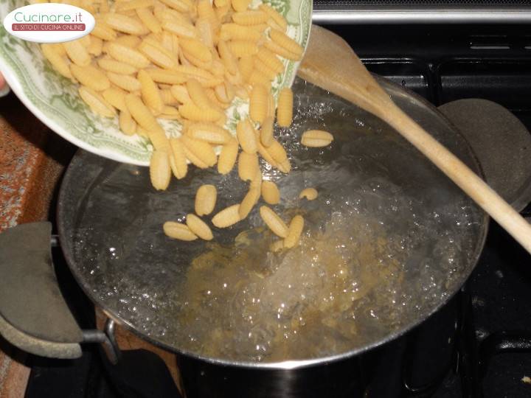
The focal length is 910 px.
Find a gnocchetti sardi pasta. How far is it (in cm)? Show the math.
Location: (206, 200)
Endpoints: (201, 215), (209, 184)
Size in the image = √((209 - 201)² + (215 - 184)²) = 32 px
Real size ≈ 1.9 cm
Distance = focal length · real size / size in the image = 910 · 1.9 / 32 = 54.0 cm
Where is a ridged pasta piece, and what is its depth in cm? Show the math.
Location: (127, 55)
Endpoints: (108, 46), (149, 64)
Size in the image = √((149 - 108)² + (64 - 46)²) = 45 px
Real size ≈ 2.5 cm
Distance = focal length · real size / size in the image = 910 · 2.5 / 45 = 50.6 cm
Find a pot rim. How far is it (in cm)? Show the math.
Location: (283, 362)
Endpoints: (94, 304), (484, 245)
Size in the image = √((484 - 94)² + (304 - 245)²) = 394 px
Real size ≈ 18.8 cm
Distance = focal length · real size / size in the image = 910 · 18.8 / 394 = 43.4 cm
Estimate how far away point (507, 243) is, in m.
0.62
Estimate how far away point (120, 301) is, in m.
0.50
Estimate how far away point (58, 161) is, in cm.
63.6
